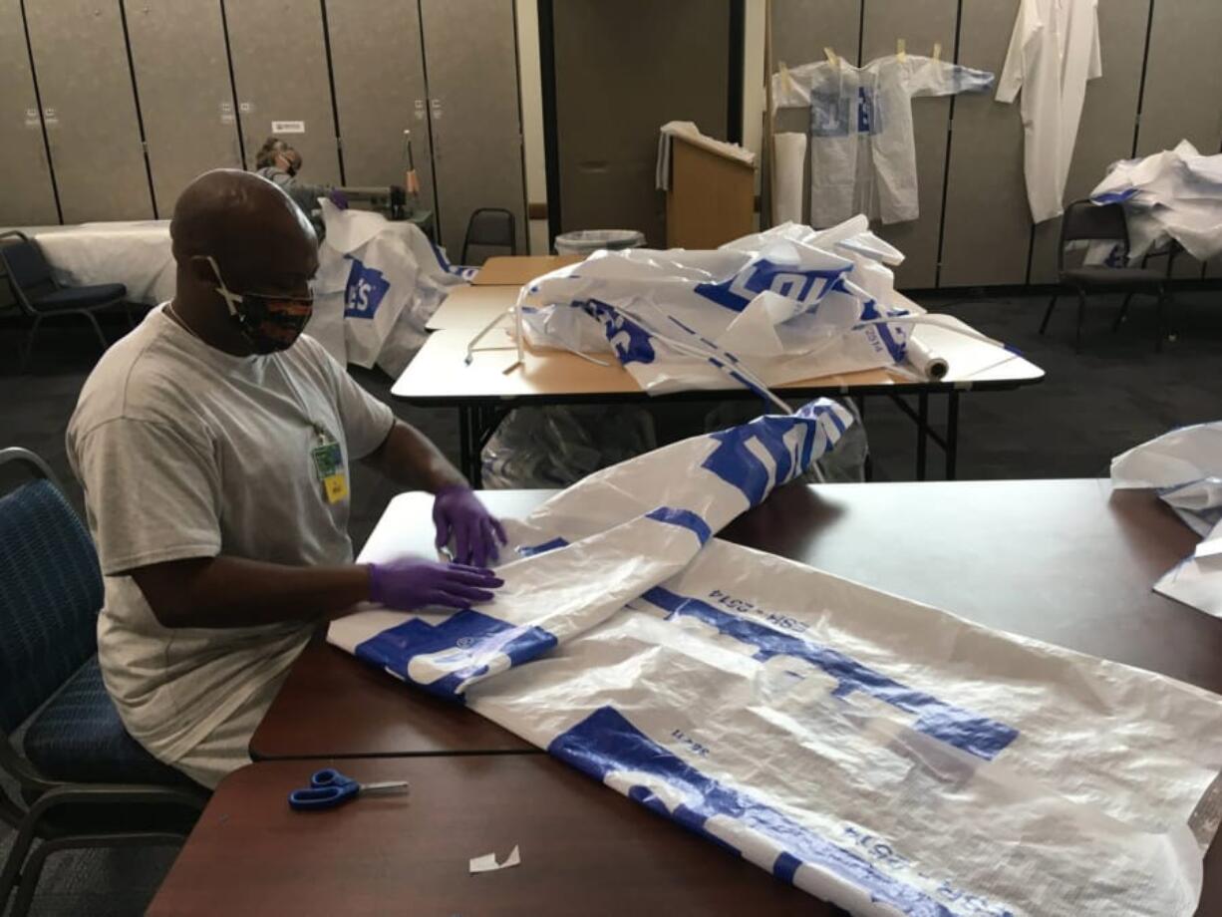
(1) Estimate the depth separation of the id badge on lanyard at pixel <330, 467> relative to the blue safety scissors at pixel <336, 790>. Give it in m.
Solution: About 0.64 m.
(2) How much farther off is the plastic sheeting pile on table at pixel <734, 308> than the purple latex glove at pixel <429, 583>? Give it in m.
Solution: It's 1.36 m farther away.
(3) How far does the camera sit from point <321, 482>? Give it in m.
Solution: 2.39 m.
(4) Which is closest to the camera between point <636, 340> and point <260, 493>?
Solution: It looks like point <260, 493> is nearer.
